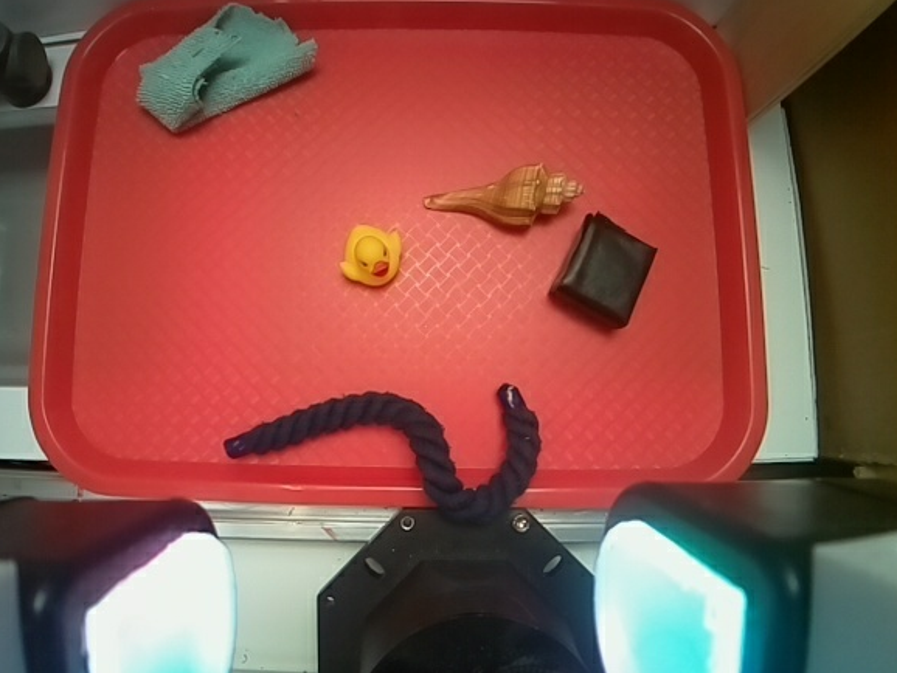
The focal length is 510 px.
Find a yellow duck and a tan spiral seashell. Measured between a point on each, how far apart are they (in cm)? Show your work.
Yellow duck: pixel (370, 253), depth ≈ 27.4 cm
Tan spiral seashell: pixel (512, 196), depth ≈ 27.4 cm
Offset in the image plane ≈ 8.3 cm
Depth offset = 27.4 - 27.4 = 0.0 cm
Total distance = sqrt(offset in the image plane^2 + depth offset^2) = sqrt(8.3^2 + 0.0^2) = 8.3 cm
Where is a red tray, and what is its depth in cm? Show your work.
Location: (202, 279)
Opposite edges: (41, 248), (755, 248)
Span in the image = 755 - 41 = 714 px
True span ≈ 41.2 cm
Depth = focal length * true span / span in the image = 510 * 41.2 / 714 = 29.4 cm
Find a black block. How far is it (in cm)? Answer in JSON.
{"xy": [606, 270], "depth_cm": 27.0}
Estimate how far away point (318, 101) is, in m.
0.30
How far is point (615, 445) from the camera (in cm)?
28.2
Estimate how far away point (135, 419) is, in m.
0.29
